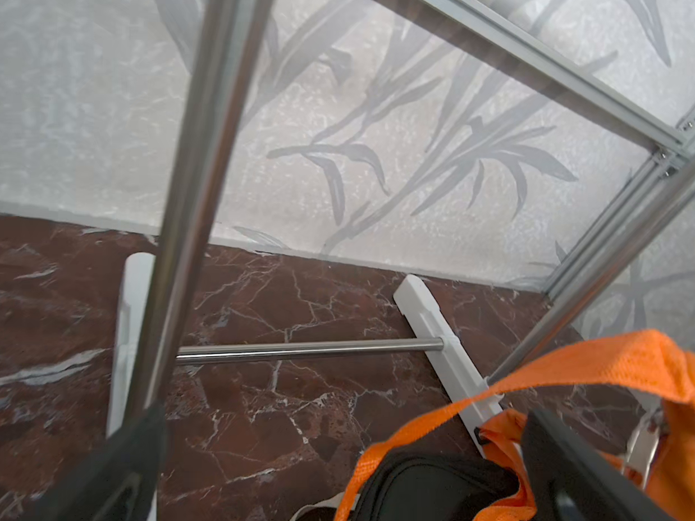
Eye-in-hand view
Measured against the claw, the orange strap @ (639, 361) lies right.
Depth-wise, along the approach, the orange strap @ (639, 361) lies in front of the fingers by 3 centimetres.
